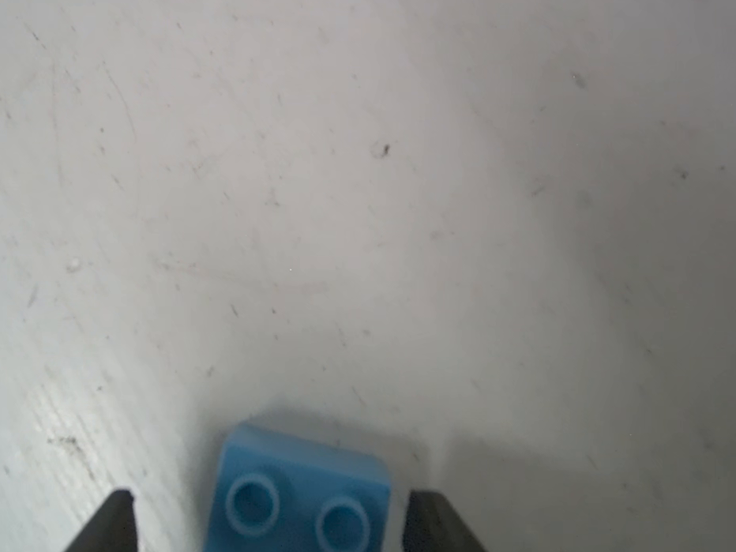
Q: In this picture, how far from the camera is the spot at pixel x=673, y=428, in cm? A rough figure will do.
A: 13 centimetres.
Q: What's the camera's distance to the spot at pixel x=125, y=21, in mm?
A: 119 millimetres.
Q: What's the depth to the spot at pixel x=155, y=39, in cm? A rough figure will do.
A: 12 centimetres.
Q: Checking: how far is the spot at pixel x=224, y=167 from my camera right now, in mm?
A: 120 millimetres.
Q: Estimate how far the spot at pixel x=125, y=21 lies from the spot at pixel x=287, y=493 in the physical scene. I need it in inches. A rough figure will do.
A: 4 inches.
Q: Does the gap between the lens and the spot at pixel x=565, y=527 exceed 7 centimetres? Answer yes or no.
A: Yes.
